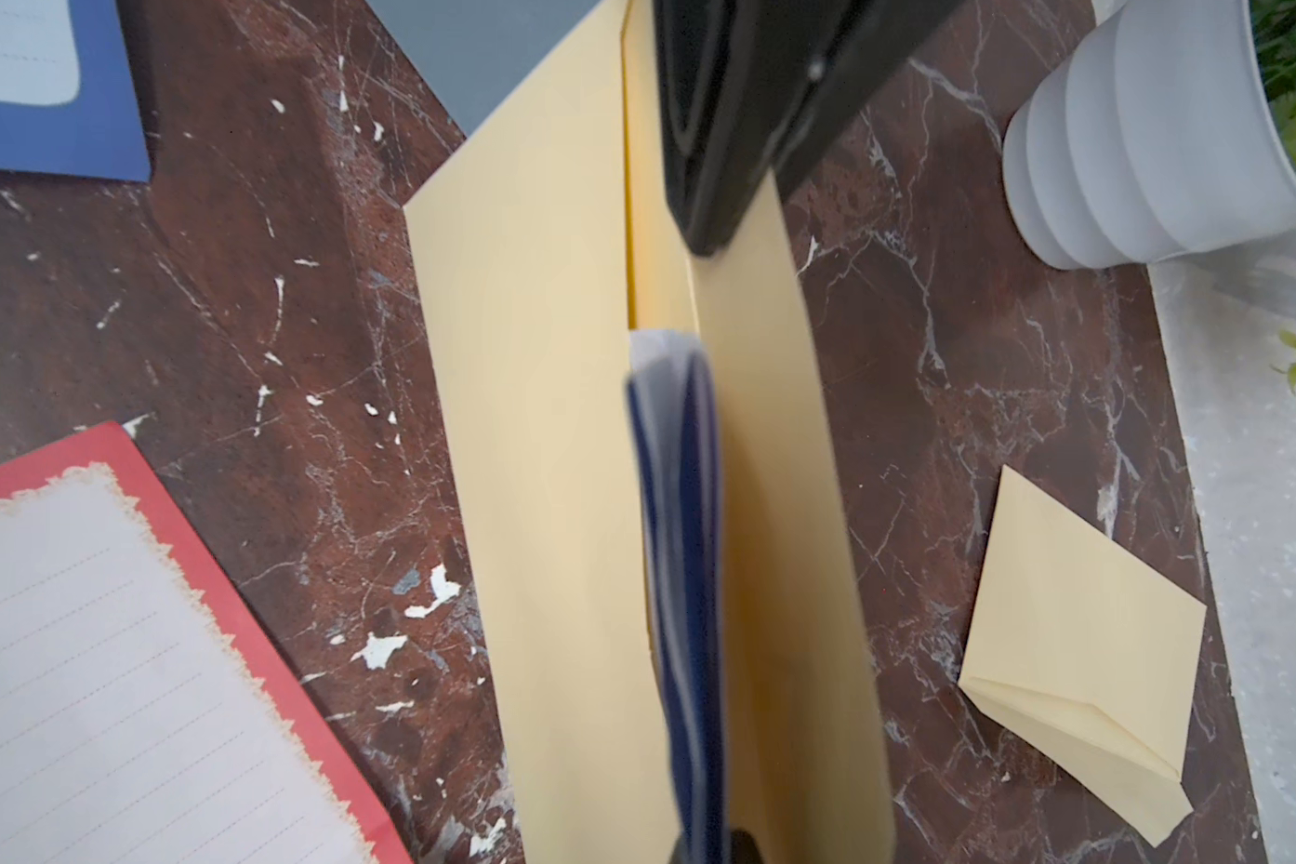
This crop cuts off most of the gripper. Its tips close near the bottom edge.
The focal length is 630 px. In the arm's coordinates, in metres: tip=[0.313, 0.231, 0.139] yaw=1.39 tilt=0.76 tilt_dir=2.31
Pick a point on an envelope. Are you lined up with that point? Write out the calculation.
Envelope: at (553, 260)
Going straight down, the gripper lands at: (558, 735)
Offset right in the image ≈ -0.017 m
Offset up in the image ≈ 0.101 m
Image right, in the arm's axes = (cos(yaw), sin(yaw)) = (cos(1.39), sin(1.39)) = (0.180, 0.984)
Image up, in the arm's axes = (-sin(yaw), cos(yaw)) = (-0.984, 0.180)
Move = offset right × image right + offset up × image up = -0.017 × (0.180, 0.984) + 0.101 × (-0.984, 0.180) = (-0.102, 0.001) m
Goal = tip + move = (0.313, 0.231) + (-0.102, 0.001) = (0.211, 0.232) m
Distance to move = √((-0.102)² + 0.001²) = 0.102 m
Lined up (within 0.02 m)? 0.102 ≥ 0.02, so no
